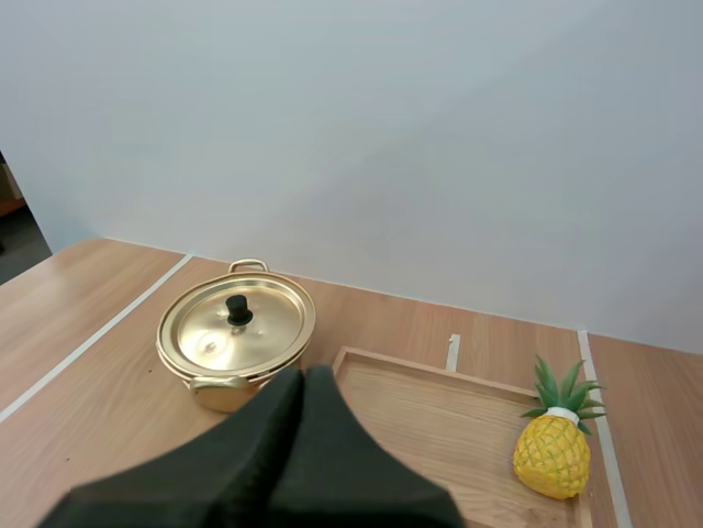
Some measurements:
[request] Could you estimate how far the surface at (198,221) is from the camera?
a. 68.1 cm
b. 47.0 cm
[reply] a
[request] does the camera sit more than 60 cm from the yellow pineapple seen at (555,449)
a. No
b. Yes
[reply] a
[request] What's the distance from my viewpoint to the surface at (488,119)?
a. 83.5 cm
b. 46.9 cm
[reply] b
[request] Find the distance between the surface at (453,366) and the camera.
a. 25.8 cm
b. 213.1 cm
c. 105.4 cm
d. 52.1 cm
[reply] d
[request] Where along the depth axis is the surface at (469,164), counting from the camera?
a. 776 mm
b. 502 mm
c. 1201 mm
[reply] b
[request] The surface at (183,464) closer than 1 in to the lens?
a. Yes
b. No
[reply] b
